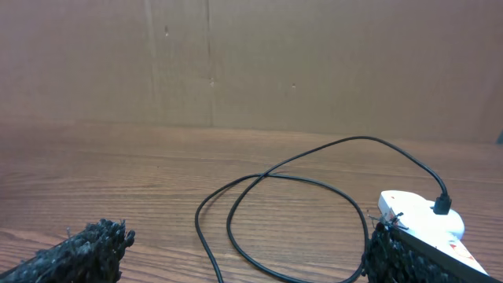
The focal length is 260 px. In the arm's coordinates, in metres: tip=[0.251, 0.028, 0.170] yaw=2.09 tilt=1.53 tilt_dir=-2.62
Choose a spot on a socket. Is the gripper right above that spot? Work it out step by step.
Socket: pixel (416, 217)
Going straight down, the gripper lands: below the picture
Gap right in the picture ≈ 0.190 m
Gap up in the picture ≈ 0.149 m
Picture right, in the arm's axes = (cos(yaw), sin(yaw)) = (cos(2.09), sin(2.09)) = (-0.496, 0.868)
Picture up, in the arm's axes = (-sin(yaw), cos(yaw)) = (-0.868, -0.496)
Move = gap right · picture right + gap up · picture up = 0.190 · (-0.496, 0.868) + 0.149 · (-0.868, -0.496) = (-0.224, 0.091) m
New position = tip + move = (0.251, 0.028) + (-0.224, 0.091) = (0.027, 0.119) m
Distance to move = √((-0.224)² + 0.091²) = 0.242 m
Lined up (within 0.02 m)? 0.242 ≥ 0.02, so no
